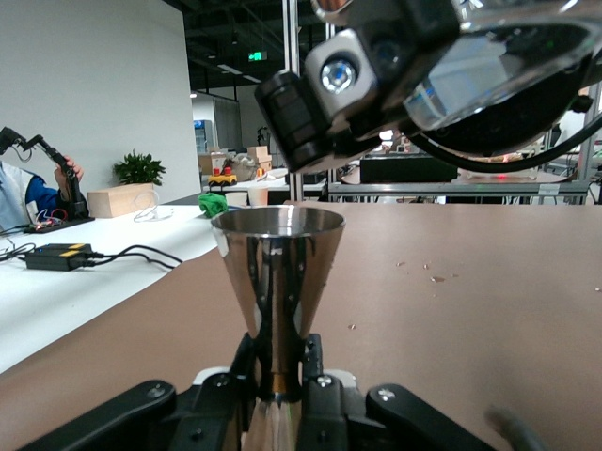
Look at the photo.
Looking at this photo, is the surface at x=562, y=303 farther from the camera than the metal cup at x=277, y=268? yes
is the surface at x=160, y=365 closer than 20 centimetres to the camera no
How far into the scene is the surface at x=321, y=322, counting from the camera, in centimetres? 45.6 centimetres
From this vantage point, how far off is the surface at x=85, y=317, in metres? 0.513 metres
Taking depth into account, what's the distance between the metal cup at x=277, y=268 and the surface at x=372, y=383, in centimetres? 27.1 centimetres
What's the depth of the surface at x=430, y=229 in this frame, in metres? 0.889 metres
